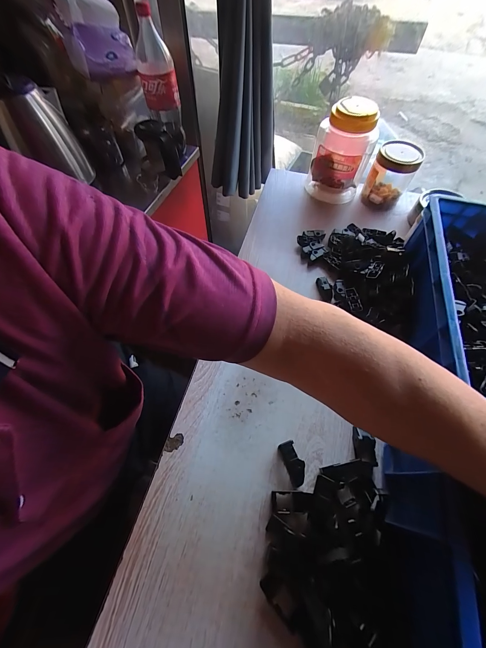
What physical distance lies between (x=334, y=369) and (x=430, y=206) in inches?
14.53

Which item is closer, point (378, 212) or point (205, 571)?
point (205, 571)

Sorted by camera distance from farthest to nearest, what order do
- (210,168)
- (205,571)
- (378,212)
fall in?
1. (210,168)
2. (378,212)
3. (205,571)

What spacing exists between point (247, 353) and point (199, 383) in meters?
0.209

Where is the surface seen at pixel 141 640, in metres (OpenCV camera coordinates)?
(-0.100, 0.310, 0.251)

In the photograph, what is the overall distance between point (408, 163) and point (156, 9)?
65.3 cm

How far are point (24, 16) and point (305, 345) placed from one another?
2.919 feet

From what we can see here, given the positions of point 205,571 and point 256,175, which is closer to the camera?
point 205,571

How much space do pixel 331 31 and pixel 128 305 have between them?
2.854 ft

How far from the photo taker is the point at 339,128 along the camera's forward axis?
1.549 ft

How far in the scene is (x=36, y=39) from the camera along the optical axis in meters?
0.563

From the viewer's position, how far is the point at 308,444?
1.122ft

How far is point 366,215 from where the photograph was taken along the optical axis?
59.2 centimetres

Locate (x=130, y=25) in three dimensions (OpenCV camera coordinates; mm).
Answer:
(-269, -711, 612)

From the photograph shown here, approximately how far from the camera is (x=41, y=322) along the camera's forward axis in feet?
0.513

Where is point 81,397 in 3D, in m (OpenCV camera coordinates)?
(-0.149, 0.068, 0.237)

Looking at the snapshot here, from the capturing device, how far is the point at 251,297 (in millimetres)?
188

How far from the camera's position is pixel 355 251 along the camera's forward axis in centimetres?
46.4

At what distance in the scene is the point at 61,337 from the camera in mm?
173

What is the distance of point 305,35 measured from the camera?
0.635m

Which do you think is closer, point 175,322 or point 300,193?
point 175,322

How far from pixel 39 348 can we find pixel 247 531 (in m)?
0.293

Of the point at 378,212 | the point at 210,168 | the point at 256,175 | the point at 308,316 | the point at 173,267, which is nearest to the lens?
the point at 173,267
